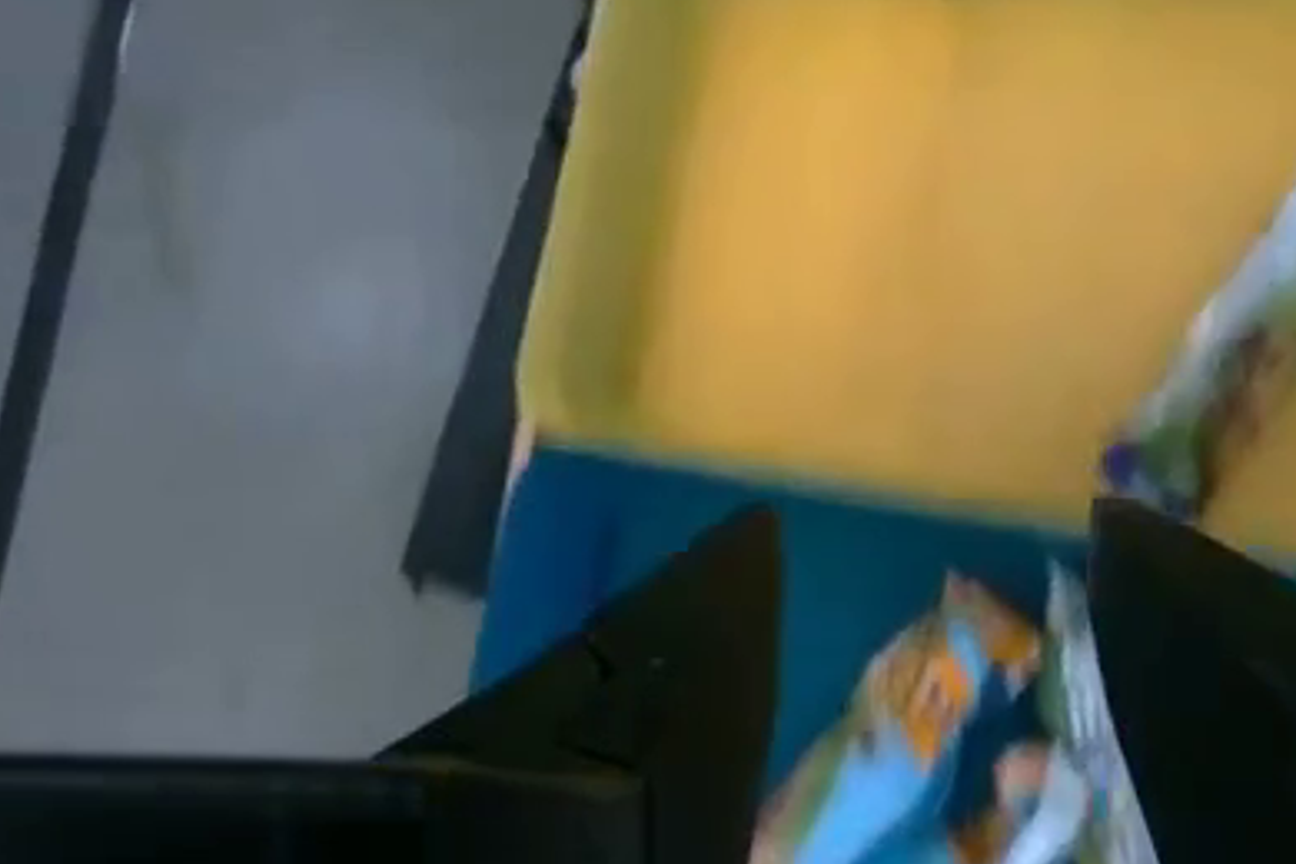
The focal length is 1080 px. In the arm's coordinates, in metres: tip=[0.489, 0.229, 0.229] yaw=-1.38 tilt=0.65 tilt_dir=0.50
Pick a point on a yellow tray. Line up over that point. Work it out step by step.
Yellow tray: pixel (1028, 187)
Spot straight below the gripper: (1011, 618)
Gap right in the image ≈ 0.012 m
Gap up in the image ≈ 0.137 m
Image right, in the arm's axes = (cos(yaw), sin(yaw)) = (cos(-1.38), sin(-1.38)) = (0.190, -0.982)
Image up, in the arm's axes = (-sin(yaw), cos(yaw)) = (0.982, 0.190)
Move = gap right × image right + gap up × image up = 0.012 × (0.190, -0.982) + 0.137 × (0.982, 0.190) = (0.137, 0.014) m
Goal = tip + move = (0.489, 0.229) + (0.137, 0.014) = (0.626, 0.243) m
Distance to move = √(0.137² + 0.014²) = 0.138 m
Lined up before moving (within 0.02 m)? 0.138 ≥ 0.02, so no
